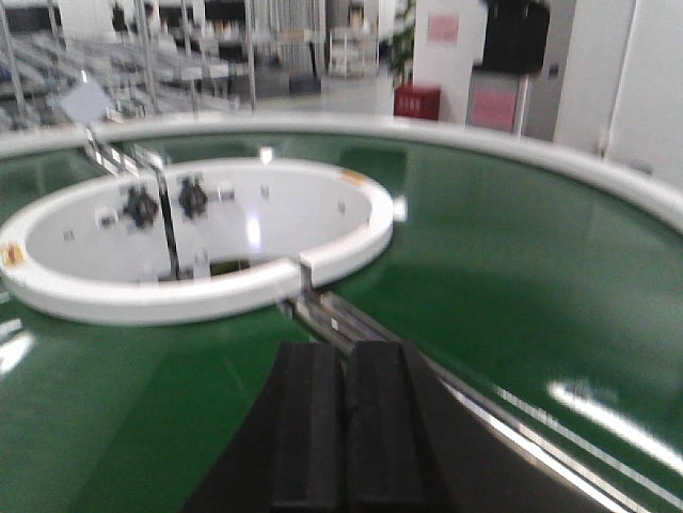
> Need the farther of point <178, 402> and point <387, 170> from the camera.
point <387, 170>
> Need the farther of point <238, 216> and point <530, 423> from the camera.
point <238, 216>
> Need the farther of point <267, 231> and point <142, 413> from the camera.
point <267, 231>
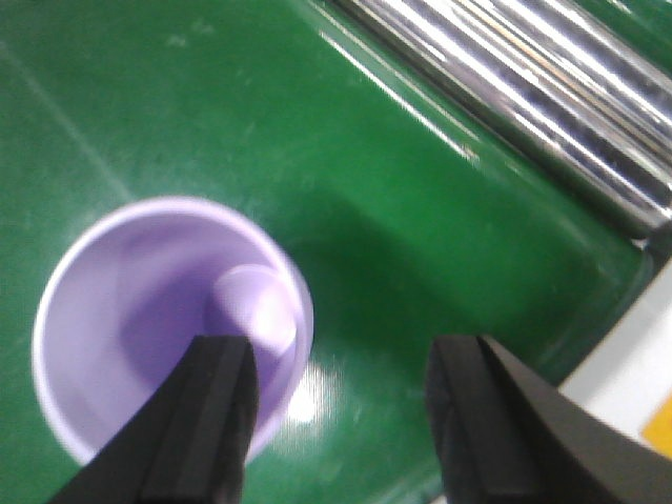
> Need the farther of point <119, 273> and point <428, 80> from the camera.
point <428, 80>
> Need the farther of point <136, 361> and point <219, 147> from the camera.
point <219, 147>
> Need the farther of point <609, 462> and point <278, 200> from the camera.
point <278, 200>
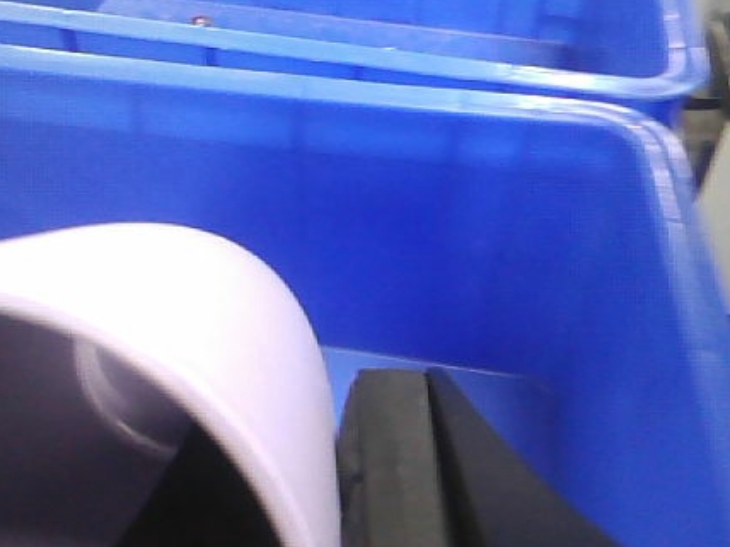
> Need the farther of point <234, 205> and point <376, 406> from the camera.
point <234, 205>
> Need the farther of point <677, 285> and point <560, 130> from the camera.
point <560, 130>
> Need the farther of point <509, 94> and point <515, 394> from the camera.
point <515, 394>
